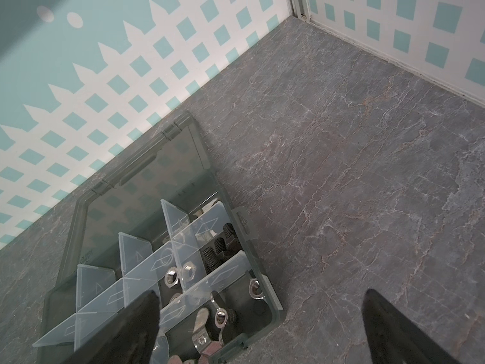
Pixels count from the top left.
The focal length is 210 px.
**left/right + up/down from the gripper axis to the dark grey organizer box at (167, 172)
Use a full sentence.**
It's 17.1 cm left and 7.5 cm down in the gripper's frame.

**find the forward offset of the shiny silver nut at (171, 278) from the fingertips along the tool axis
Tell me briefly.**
14.4 cm.

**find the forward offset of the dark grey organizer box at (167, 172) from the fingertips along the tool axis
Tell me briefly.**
30.9 cm.

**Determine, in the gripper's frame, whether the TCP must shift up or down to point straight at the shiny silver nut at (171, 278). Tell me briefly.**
The gripper should go down.

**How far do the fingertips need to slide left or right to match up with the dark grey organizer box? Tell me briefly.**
I'd say 17.1 cm left.

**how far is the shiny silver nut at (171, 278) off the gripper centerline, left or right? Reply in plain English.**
11.8 cm left to line up with the shiny silver nut at (171, 278).

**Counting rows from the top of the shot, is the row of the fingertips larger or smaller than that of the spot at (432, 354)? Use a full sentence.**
The row number is smaller for the fingertips.

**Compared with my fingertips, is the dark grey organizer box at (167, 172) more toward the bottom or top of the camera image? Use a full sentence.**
The dark grey organizer box at (167, 172) is nearer the top of the camera image than the fingertips.

